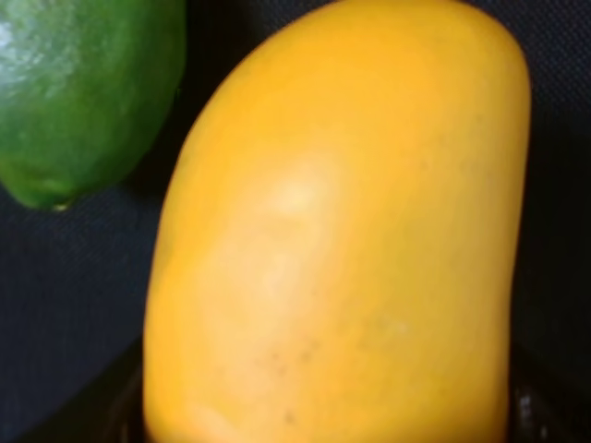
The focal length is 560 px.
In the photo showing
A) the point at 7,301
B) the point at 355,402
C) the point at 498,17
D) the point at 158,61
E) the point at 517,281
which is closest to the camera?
the point at 355,402

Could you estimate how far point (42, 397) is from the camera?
0.237m

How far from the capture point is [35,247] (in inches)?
8.60

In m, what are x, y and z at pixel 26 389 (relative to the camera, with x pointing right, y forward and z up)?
(-0.113, 0.237, -0.070)

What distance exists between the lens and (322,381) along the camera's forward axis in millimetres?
70

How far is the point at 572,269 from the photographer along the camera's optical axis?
0.200 metres

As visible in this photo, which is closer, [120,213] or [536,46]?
[536,46]

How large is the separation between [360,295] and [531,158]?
0.468ft

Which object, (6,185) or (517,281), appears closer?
(6,185)

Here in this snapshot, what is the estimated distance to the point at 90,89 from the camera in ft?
0.486

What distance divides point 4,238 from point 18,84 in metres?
0.096

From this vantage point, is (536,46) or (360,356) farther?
(536,46)

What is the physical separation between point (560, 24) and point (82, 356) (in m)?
0.212

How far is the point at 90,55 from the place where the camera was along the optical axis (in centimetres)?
14.6

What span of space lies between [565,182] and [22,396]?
22.8cm

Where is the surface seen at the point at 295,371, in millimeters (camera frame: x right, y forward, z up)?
(0, 70, -19)

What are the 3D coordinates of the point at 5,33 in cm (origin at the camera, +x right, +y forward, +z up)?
(-7.2, 14.0, 4.7)

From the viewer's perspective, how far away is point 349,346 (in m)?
0.071

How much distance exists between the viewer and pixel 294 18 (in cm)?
18.6

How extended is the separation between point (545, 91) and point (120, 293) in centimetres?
16.9

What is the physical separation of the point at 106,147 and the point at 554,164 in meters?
0.143

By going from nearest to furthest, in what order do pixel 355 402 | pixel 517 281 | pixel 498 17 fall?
pixel 355 402, pixel 498 17, pixel 517 281

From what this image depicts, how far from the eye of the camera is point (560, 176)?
0.192m
